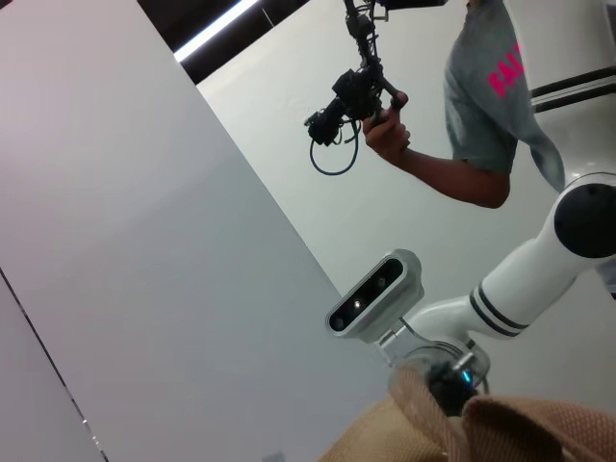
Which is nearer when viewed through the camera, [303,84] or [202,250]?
[202,250]

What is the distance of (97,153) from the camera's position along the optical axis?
91.5 cm

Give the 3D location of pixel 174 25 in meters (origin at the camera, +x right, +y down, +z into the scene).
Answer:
(-0.814, -1.336, 3.789)

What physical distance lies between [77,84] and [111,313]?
1.201 ft

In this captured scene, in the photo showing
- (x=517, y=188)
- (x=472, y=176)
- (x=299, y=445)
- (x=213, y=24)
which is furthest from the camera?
(x=213, y=24)

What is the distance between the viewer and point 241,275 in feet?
2.86

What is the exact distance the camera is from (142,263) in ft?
2.90

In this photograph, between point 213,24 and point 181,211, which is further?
point 213,24

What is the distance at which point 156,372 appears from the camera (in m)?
0.85

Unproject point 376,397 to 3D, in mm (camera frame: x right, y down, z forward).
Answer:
(106, 233, 832)

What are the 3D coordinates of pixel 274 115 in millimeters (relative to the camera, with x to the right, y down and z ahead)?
(-121, -528, 2632)

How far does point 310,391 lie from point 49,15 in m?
0.72

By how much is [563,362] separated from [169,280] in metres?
1.70

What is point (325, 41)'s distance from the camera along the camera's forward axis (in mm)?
2685

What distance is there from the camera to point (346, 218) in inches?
97.73

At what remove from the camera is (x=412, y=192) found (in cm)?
247.0

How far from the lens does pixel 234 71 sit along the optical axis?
270.9cm

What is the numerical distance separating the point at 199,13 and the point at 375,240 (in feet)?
7.20

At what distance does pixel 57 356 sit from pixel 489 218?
1.92m

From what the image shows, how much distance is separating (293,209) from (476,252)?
2.559ft

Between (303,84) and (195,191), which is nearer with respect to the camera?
(195,191)

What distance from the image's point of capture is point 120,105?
36.37 inches

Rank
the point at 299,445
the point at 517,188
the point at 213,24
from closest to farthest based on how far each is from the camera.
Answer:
1. the point at 299,445
2. the point at 517,188
3. the point at 213,24
